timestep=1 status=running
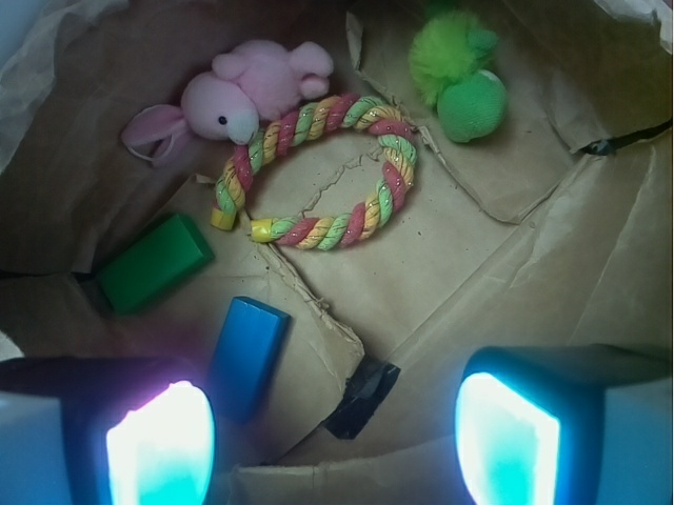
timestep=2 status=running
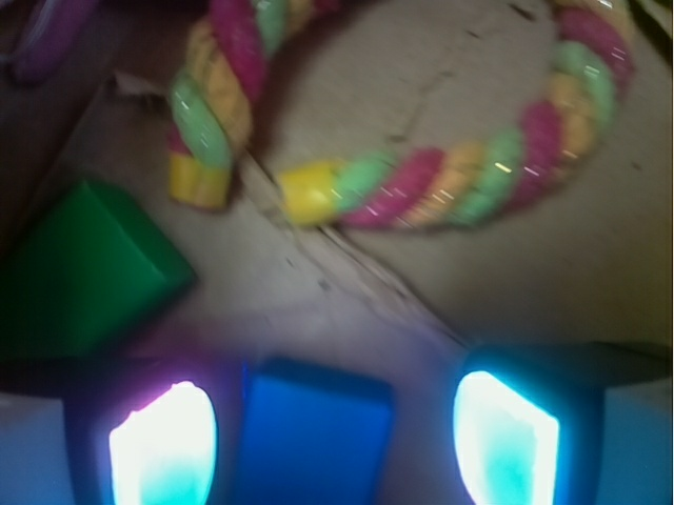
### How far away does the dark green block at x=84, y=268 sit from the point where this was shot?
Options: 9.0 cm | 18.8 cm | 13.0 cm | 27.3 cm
9.0 cm

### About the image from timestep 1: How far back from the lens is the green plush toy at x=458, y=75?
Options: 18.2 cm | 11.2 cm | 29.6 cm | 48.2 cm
18.2 cm

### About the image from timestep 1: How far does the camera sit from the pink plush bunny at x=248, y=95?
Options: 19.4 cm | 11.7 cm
19.4 cm

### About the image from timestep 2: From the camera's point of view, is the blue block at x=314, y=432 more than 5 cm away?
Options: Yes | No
Yes

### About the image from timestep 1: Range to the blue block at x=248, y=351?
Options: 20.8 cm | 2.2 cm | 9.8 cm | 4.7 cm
20.8 cm

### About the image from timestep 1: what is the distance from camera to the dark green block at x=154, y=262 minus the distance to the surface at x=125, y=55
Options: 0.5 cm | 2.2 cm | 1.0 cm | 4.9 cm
4.9 cm

